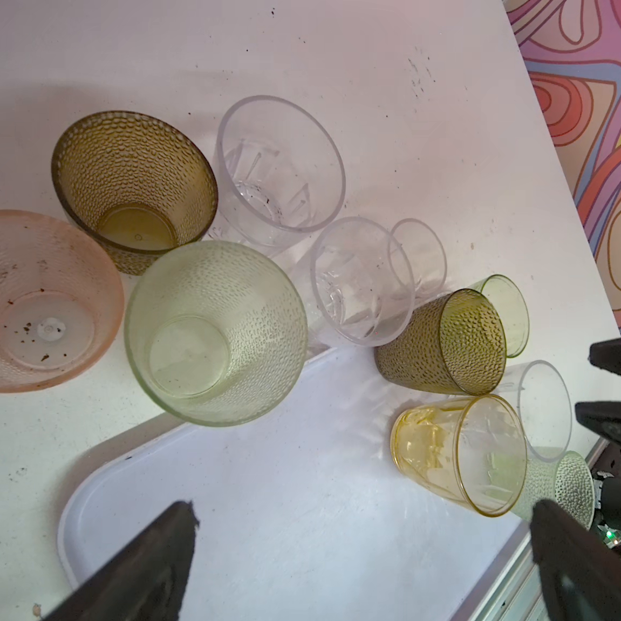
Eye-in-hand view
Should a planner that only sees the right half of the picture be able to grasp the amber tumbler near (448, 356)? yes
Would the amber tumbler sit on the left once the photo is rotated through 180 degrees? yes
